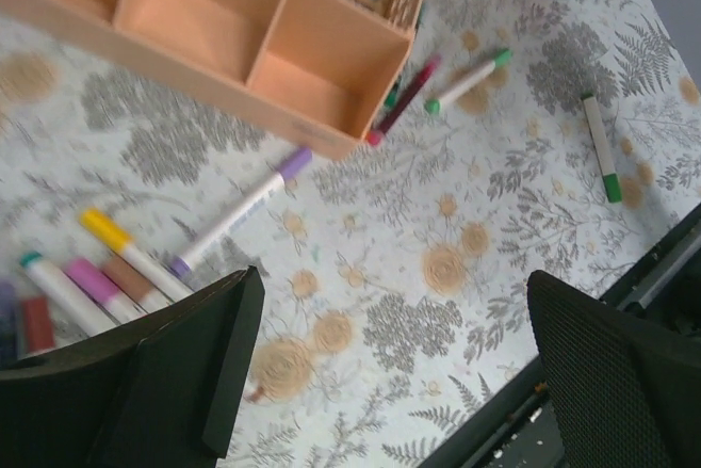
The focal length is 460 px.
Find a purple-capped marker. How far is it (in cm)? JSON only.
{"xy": [291, 166], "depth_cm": 32.5}
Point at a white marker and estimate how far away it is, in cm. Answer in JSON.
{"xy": [43, 271], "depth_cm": 24.8}
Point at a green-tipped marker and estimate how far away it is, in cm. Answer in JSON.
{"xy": [482, 70], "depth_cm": 42.8}
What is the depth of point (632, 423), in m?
0.082
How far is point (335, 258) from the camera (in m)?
0.335
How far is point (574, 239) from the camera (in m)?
0.448
